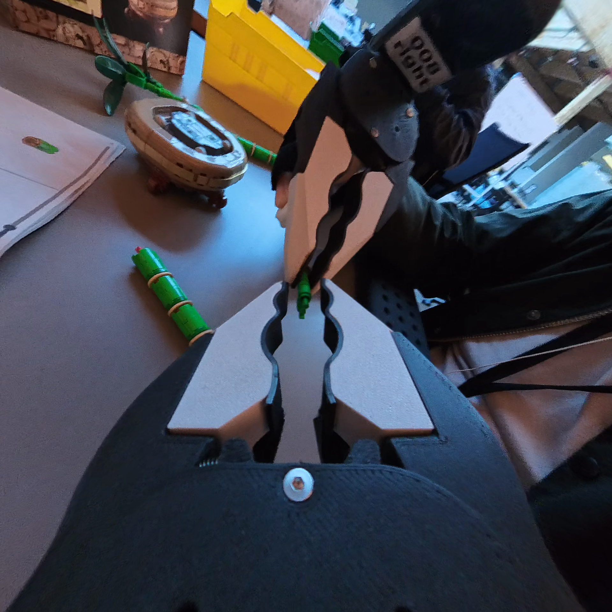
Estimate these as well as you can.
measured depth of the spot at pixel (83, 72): 28.0 cm
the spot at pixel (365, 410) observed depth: 6.8 cm
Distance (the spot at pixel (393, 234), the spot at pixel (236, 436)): 31.0 cm
